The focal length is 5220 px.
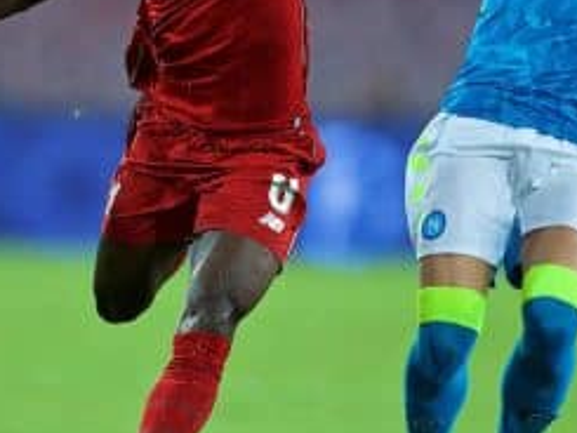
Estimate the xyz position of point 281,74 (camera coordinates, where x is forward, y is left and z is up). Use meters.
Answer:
(16.11, 0.02, 0.44)

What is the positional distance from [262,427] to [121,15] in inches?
1193

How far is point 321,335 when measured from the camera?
33135 millimetres

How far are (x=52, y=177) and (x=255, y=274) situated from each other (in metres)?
32.2

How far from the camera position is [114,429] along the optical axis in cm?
2309

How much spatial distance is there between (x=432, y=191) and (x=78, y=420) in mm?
7736

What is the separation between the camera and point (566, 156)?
16.1 m

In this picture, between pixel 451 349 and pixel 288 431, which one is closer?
pixel 451 349

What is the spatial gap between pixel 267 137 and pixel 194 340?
3.77 ft

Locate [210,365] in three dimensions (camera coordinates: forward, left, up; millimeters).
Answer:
(15112, 225, -433)

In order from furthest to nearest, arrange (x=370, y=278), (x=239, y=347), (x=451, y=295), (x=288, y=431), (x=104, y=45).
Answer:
1. (x=104, y=45)
2. (x=370, y=278)
3. (x=239, y=347)
4. (x=288, y=431)
5. (x=451, y=295)

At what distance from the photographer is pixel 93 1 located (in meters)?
54.2

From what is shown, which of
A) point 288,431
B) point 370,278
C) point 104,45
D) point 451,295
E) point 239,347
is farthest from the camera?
point 104,45

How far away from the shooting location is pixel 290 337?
32.9 m

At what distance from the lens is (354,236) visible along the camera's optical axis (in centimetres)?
4780

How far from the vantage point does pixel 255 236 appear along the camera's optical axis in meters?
15.6

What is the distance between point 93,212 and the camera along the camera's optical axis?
156 feet

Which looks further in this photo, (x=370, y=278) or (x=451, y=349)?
(x=370, y=278)

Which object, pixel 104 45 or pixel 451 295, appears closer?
pixel 451 295

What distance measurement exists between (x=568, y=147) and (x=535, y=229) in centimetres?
29

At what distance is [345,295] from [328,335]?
6386 millimetres

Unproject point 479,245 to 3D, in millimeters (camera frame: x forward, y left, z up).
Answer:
(15960, -582, -90)

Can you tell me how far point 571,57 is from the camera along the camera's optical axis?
1625cm
